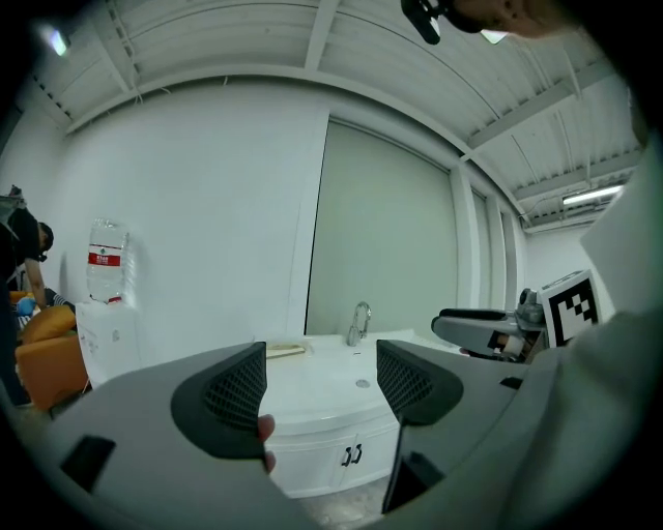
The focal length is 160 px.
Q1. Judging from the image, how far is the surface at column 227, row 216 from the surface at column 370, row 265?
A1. 36.9 inches

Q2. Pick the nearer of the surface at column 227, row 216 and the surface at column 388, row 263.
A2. the surface at column 227, row 216

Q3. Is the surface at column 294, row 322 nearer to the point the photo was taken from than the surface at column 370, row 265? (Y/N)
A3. Y

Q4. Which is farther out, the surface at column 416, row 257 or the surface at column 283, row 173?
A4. the surface at column 416, row 257

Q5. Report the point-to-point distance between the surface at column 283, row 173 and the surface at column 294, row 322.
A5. 32.9 inches

